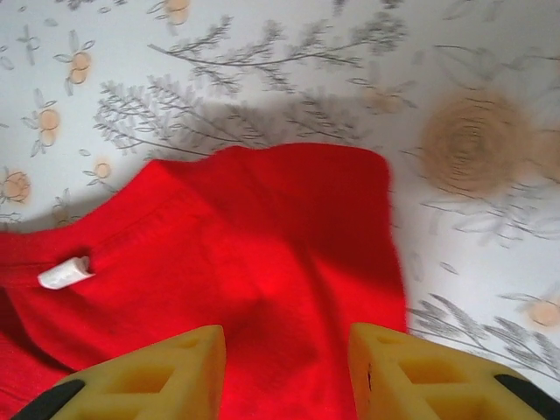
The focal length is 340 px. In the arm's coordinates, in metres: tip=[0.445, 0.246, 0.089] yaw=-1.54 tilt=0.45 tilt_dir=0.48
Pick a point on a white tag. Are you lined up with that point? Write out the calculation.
White tag: at (71, 271)
Going straight down, the gripper lands at: (306, 298)
Offset right in the picture ~ -0.107 m
Offset up in the picture ~ 0.007 m
Picture right, in the arm's axes = (cos(yaw), sin(yaw)) = (cos(-1.54), sin(-1.54)) = (0.031, -1.000)
Picture up, in the arm's axes = (-sin(yaw), cos(yaw)) = (1.000, 0.031)
Move = offset right * picture right + offset up * picture up = -0.107 * (0.031, -1.000) + 0.007 * (1.000, 0.031) = (0.004, 0.107) m
Target = tip + move = (0.445, 0.246) + (0.004, 0.107) = (0.449, 0.353) m
Distance to move = sqrt(0.004**2 + 0.107**2) = 0.107 m
Lined up (within 0.02 m)? 0.107 >= 0.02, so no
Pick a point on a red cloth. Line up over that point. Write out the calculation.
Red cloth: at (267, 244)
Going straight down, the gripper lands at: (306, 298)
Offset right in the picture ~ -0.015 m
Offset up in the picture ~ 0.020 m
Picture right, in the arm's axes = (cos(yaw), sin(yaw)) = (cos(-1.54), sin(-1.54)) = (0.031, -1.000)
Picture up, in the arm's axes = (-sin(yaw), cos(yaw)) = (1.000, 0.031)
Move = offset right * picture right + offset up * picture up = -0.015 * (0.031, -1.000) + 0.020 * (1.000, 0.031) = (0.020, 0.016) m
Target = tip + move = (0.445, 0.246) + (0.020, 0.016) = (0.465, 0.262) m
Distance to move = sqrt(0.020**2 + 0.016**2) = 0.026 m
Lined up before the move (within 0.02 m)? 0.026 >= 0.02, so no
